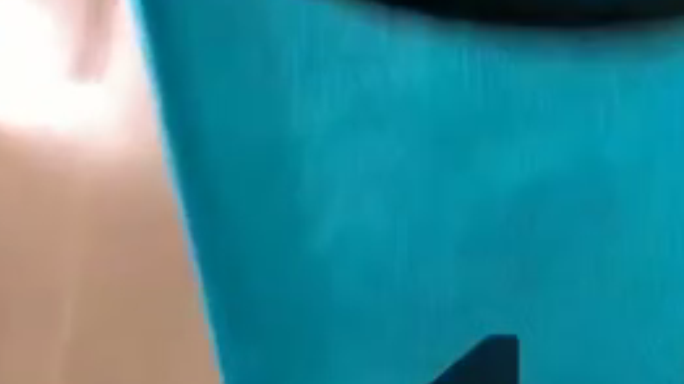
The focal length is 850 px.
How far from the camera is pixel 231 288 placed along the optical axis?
211 millimetres

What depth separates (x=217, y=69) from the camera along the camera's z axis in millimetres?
225

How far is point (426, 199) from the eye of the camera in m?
0.19

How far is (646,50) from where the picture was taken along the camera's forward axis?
0.574ft

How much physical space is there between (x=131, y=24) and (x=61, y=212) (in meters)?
0.05

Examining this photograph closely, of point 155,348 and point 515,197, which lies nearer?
point 515,197

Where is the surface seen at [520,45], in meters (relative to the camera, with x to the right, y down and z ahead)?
(0.040, -0.033, 0.188)

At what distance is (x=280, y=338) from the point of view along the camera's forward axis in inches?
7.98

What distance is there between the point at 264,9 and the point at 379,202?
0.198ft

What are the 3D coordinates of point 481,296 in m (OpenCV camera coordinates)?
(0.030, 0.023, 0.182)

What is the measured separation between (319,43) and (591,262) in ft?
0.28

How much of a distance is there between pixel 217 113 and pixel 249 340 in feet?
0.19

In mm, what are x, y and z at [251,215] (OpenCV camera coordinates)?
(-20, 6, 212)

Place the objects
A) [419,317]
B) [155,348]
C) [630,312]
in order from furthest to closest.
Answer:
[155,348] → [419,317] → [630,312]

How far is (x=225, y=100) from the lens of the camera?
222 mm

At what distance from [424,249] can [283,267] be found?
0.04 m

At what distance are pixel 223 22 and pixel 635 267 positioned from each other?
0.401ft

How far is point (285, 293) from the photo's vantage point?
0.20m

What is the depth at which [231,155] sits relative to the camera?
21.9 cm

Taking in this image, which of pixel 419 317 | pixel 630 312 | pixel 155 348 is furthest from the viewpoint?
pixel 155 348

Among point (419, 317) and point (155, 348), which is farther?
point (155, 348)

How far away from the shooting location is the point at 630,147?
0.17m
